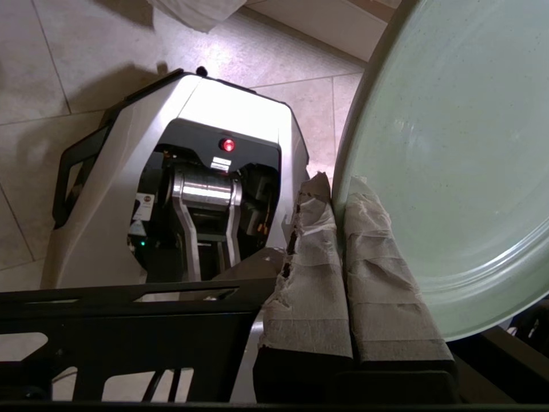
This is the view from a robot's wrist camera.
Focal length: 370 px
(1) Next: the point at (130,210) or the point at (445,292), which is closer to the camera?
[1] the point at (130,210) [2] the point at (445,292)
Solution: 2
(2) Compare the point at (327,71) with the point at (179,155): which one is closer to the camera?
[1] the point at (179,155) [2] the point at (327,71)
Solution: 1
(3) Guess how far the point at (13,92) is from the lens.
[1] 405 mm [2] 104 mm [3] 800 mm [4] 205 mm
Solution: 3
